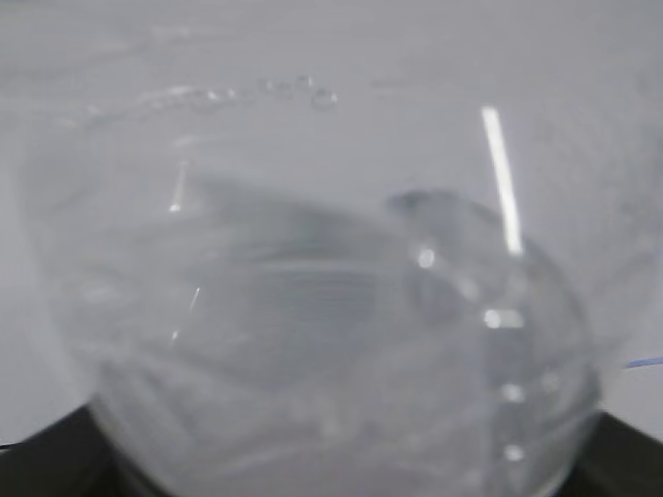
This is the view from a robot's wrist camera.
(1) Estimate how far the surface at 9,377 lies from the surface at 46,395 in the physical scene.
Solution: 0.037 metres
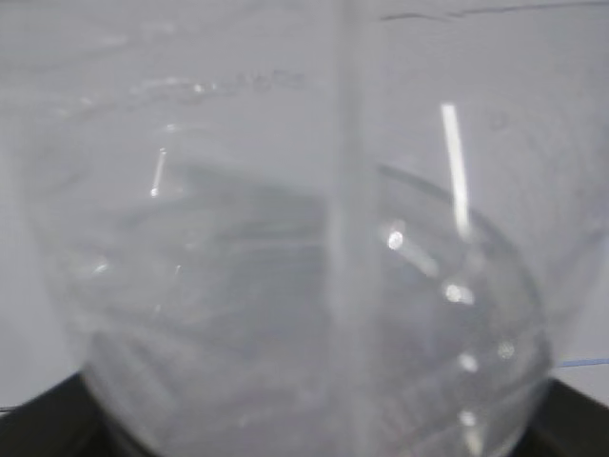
(2) Estimate how far the surface at 511,74 lies from the surface at 146,59 in the physical scene.
Solution: 0.314 metres
